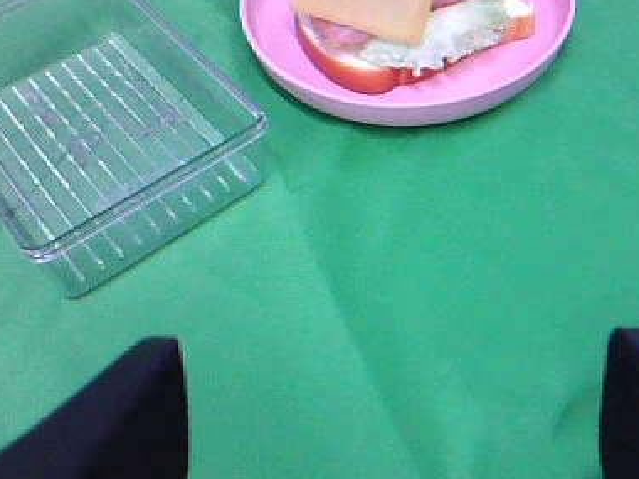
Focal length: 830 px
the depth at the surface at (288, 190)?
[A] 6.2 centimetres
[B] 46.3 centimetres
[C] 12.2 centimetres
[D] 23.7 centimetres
B
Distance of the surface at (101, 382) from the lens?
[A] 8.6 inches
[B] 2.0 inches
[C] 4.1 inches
C
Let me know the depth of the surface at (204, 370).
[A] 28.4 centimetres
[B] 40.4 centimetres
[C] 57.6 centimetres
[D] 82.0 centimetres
B
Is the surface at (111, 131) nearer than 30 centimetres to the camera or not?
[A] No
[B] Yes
A
